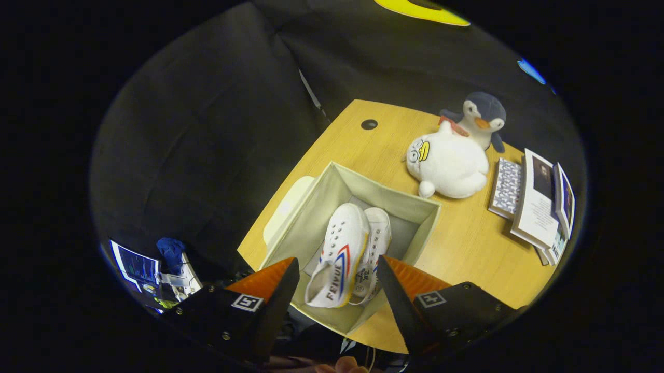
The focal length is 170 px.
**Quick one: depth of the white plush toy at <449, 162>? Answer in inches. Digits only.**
11.3

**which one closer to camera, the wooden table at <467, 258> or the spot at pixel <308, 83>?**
wooden table at <467, 258>

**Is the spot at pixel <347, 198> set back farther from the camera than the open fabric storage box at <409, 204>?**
Yes.

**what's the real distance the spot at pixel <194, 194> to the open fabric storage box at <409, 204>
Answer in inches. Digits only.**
36.4

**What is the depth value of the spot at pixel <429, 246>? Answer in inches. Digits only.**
12.9

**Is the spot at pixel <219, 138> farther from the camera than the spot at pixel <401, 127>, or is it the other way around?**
spot at pixel <219, 138>

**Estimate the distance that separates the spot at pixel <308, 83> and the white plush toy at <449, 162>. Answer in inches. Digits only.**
33.6

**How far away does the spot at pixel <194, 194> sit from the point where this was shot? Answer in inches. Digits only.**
25.2

